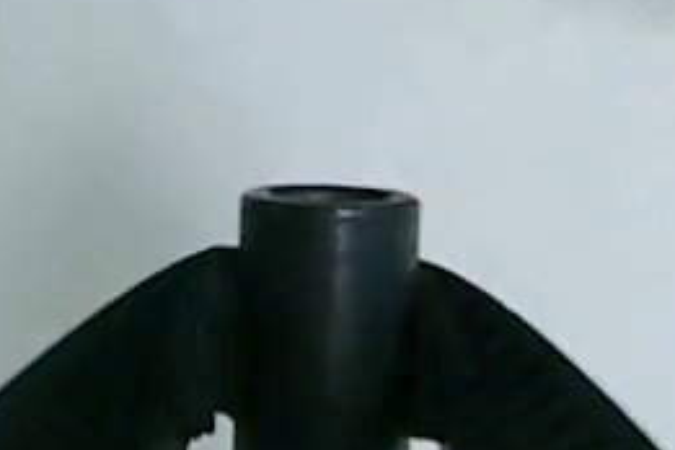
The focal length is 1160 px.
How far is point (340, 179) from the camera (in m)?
0.31
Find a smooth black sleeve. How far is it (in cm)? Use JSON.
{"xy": [324, 399], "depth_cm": 12.9}
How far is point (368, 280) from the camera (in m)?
0.13
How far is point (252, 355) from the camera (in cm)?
13.2
